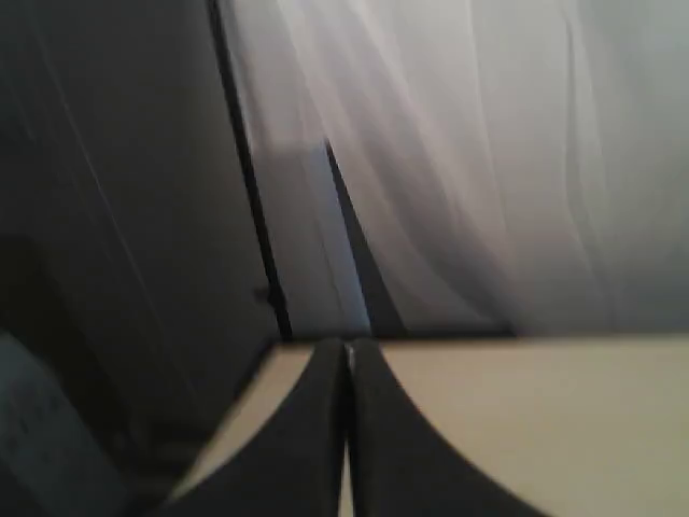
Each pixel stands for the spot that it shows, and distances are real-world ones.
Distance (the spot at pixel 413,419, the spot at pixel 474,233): 83.4 cm
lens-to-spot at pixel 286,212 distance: 104.8 cm
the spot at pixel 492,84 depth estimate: 78.3 cm
